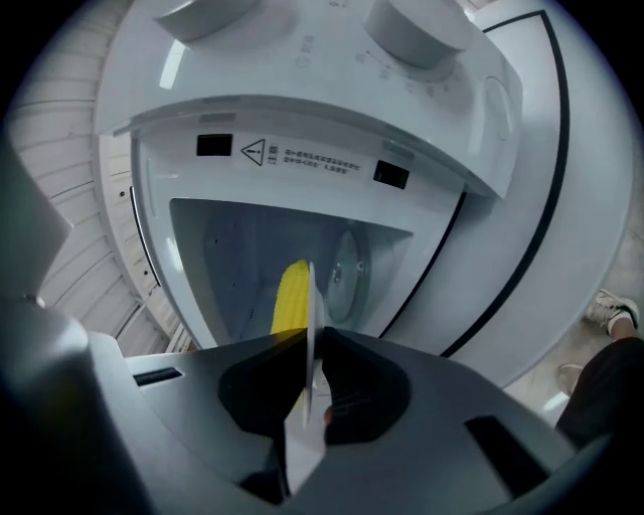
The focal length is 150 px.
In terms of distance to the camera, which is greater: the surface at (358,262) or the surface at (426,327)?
surface at (358,262)
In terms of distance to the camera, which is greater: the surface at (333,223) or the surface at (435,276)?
surface at (333,223)
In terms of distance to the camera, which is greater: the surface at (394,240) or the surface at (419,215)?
surface at (394,240)
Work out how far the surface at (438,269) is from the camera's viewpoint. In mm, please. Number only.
124
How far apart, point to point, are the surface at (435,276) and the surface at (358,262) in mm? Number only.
96
